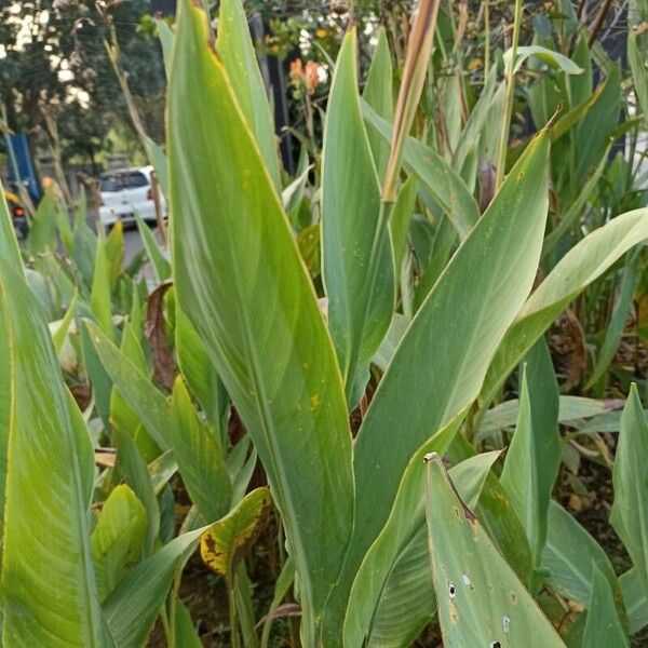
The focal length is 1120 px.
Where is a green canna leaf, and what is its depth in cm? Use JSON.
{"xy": [446, 348], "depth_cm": 86.9}
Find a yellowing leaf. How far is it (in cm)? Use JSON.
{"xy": [235, 534], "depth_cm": 95.1}
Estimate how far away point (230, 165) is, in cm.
79.4
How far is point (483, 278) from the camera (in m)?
0.87
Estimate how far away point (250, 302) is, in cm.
81.6
